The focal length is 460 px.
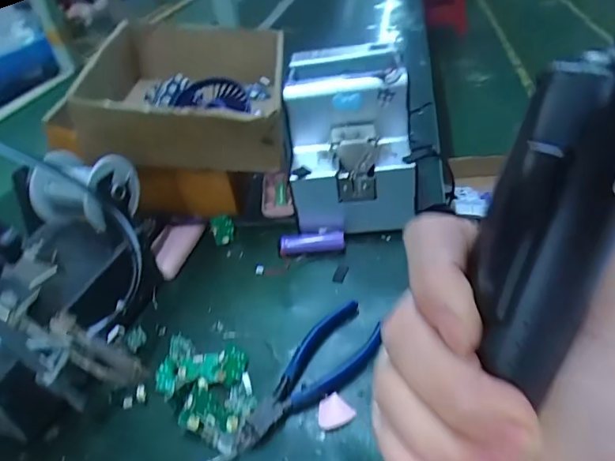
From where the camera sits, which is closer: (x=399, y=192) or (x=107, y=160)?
(x=107, y=160)

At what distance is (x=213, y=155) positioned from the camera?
0.441 metres

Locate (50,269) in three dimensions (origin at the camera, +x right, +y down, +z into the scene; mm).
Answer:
(-200, 30, 355)

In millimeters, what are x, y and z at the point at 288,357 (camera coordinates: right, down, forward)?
(-15, 105, 377)

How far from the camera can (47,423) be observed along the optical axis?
13.59 inches

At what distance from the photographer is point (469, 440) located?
0.133 m

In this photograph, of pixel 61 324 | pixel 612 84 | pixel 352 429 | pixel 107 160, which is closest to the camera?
pixel 612 84

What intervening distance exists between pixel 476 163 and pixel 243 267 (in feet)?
2.572

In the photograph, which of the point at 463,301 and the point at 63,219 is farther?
the point at 63,219

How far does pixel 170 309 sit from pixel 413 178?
26.5cm

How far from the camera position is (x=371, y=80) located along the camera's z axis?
1.453 feet

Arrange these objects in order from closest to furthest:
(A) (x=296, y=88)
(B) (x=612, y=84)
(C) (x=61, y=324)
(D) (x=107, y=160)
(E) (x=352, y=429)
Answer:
(B) (x=612, y=84) < (C) (x=61, y=324) < (E) (x=352, y=429) < (D) (x=107, y=160) < (A) (x=296, y=88)

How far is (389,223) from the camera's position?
1.571 ft

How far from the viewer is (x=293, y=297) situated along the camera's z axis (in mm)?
432

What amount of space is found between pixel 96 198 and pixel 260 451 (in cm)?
23.4

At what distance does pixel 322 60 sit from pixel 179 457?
1.361ft

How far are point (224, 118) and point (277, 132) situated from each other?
5.6 cm

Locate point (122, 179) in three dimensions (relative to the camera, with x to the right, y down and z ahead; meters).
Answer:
(-0.164, -0.045, 0.402)

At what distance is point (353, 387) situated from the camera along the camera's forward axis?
0.348 m

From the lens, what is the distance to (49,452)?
0.332 metres

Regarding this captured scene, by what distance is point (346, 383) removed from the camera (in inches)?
13.79

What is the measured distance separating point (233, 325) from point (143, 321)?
0.297 ft
